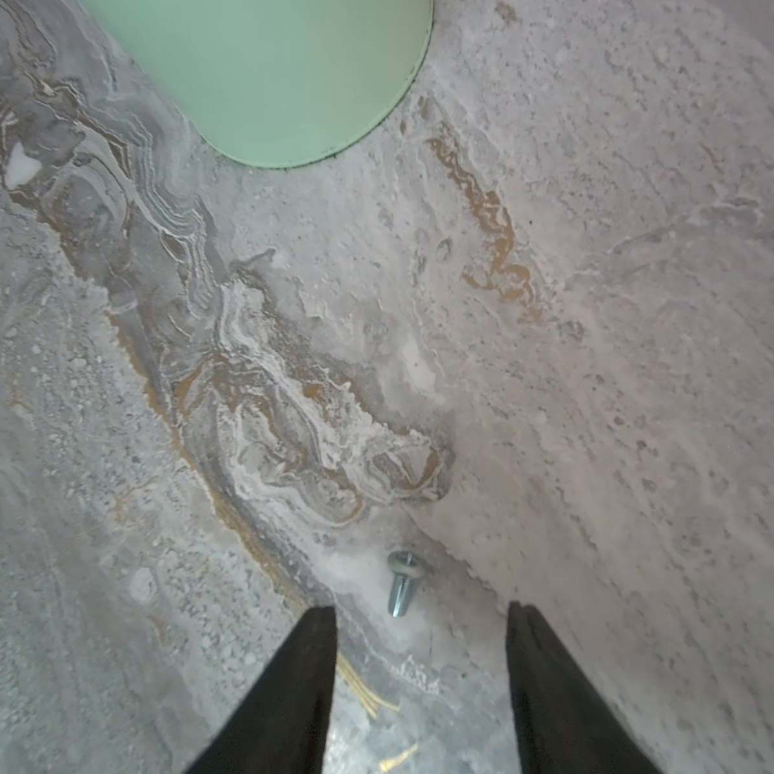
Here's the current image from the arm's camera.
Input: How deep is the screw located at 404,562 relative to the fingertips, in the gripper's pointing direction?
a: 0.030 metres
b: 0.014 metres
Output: a
